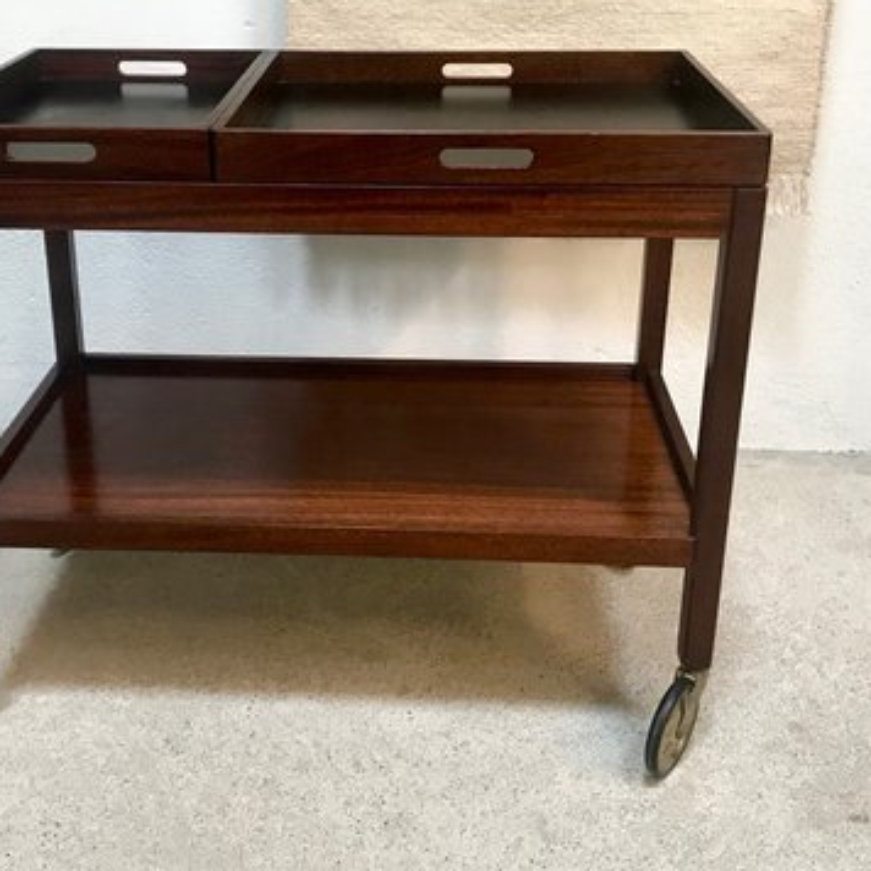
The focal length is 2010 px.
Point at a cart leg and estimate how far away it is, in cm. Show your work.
Location: (710, 473)
Edges: (666, 771), (749, 189)
Span in pixels = sqrt((749 - 666)^2 + (771 - 189)^2) = 588 px
True span: about 50.0 cm
Depth = focal length * true span / span in pixels = 2010 * 50.0 / 588 = 170.9 cm
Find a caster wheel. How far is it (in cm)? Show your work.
Location: (674, 722)
Edges: (654, 776), (691, 674)
Span in pixels = sqrt((691 - 654)^2 + (776 - 674)^2) = 109 px
True span: about 9.6 cm
Depth = focal length * true span / span in pixels = 2010 * 9.6 / 109 = 177.0 cm
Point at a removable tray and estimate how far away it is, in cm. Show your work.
Location: (490, 121)
Edges: (226, 116), (764, 130)
Span in pixels = sqrt((764 - 226)^2 + (130 - 116)^2) = 538 px
True span: about 48.3 cm
Depth = focal length * true span / span in pixels = 2010 * 48.3 / 538 = 180.5 cm
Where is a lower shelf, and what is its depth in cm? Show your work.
Location: (343, 461)
Edges: (6, 456), (671, 466)
Span in pixels = sqrt((671 - 6)^2 + (466 - 456)^2) = 665 px
True span: about 63.0 cm
Depth = focal length * true span / span in pixels = 2010 * 63.0 / 665 = 190.4 cm
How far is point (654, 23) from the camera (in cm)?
206.8
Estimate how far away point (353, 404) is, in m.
2.038
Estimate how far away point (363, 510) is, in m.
1.816
